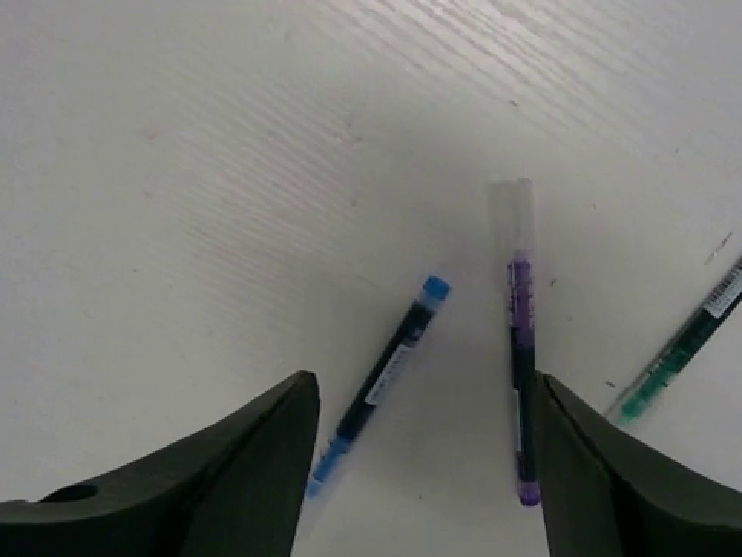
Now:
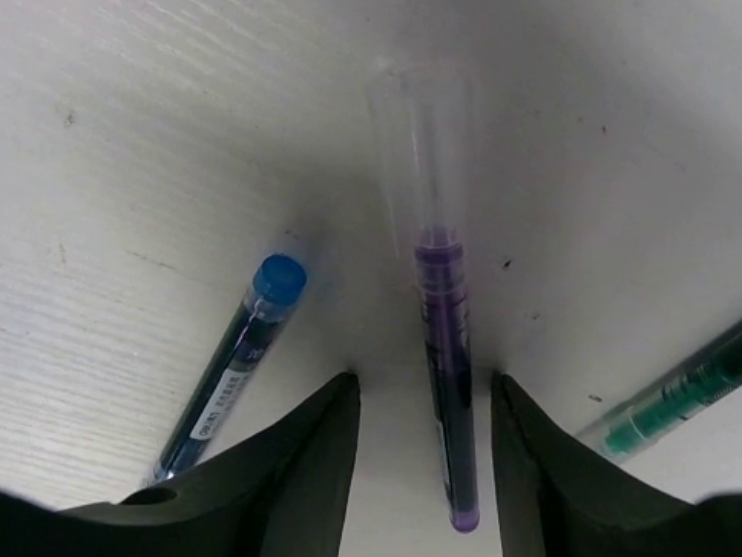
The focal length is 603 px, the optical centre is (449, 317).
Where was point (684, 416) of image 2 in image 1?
[665, 383]
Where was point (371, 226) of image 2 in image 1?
[485, 258]
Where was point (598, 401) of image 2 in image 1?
[612, 386]
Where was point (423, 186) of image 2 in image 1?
[512, 235]
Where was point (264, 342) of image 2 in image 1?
[423, 326]
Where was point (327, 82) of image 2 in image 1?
[473, 184]
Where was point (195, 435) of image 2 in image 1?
[368, 399]
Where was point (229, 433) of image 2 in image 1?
[380, 414]
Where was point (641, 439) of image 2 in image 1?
[643, 405]
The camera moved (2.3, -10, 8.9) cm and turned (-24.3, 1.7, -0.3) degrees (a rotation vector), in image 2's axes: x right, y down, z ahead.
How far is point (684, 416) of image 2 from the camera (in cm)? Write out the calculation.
Same point in image 1: (665, 383)
Lens distortion: small
Corrected for the turn = (665, 383) rotated by (24.3, -1.7, 0.3) degrees = (654, 122)
Shift in y = 122 - 416 = -294 px
Pixels from centre = 122 - 317 = -195 px
Depth = (focal length × move down - pixels from centre × move ahead) / shift = (603 × (-10) - (-195) × 8.9) / (-294) = (-6030 - (-1735.5)) / (-294) = -4294.5 / (-294) = 14.6 cm
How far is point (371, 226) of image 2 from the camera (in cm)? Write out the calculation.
Same point in image 1: (485, 258)
Lens distortion: small
Corrected for the turn = (485, 258) rotated by (24.3, -1.7, 0.3) degrees = (472, -29)
Shift in y = -29 - 226 = -255 px
Pixels from centre = -29 - 317 = -346 px
Depth = (focal length × move down - pixels from centre × move ahead) / shift = (603 × (-10) - (-346) × 8.9) / (-255) = (-6030 - (-3079.4)) / (-255) = -2950.6 / (-255) = 11.6 cm
